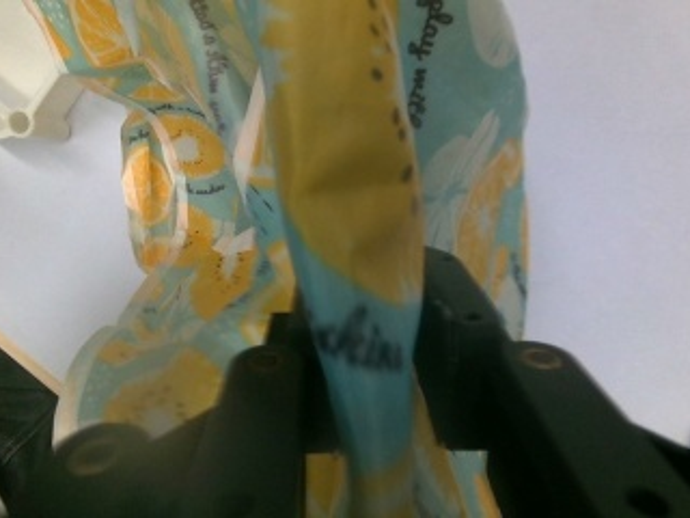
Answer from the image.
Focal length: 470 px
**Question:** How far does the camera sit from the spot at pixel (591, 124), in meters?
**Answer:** 0.283

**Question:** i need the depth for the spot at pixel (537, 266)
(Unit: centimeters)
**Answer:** 29.6

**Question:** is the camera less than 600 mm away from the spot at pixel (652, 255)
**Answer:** Yes

